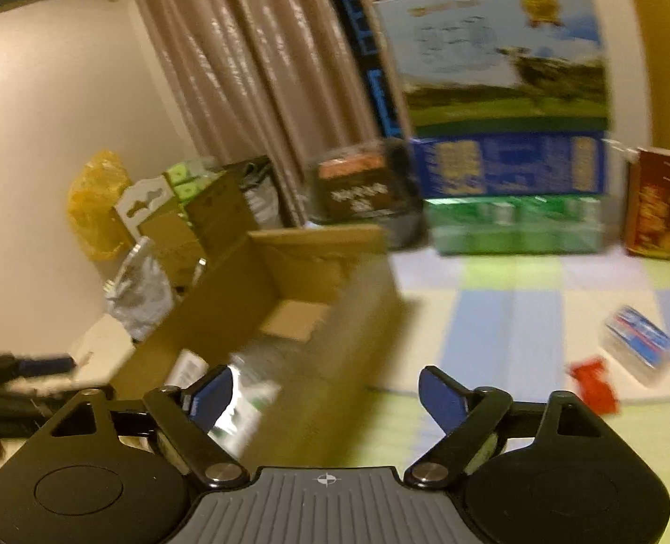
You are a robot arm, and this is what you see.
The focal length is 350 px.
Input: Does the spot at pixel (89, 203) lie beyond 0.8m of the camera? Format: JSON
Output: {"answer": true}
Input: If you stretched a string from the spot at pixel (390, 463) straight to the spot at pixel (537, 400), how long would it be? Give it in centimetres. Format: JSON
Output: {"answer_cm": 16.0}
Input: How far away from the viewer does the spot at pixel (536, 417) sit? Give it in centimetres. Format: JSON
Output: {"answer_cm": 7.4}
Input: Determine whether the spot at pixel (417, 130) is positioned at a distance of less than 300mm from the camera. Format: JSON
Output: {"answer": false}
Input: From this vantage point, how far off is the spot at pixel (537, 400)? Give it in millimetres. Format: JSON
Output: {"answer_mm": 293}
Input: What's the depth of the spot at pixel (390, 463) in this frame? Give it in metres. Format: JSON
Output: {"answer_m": 0.296}
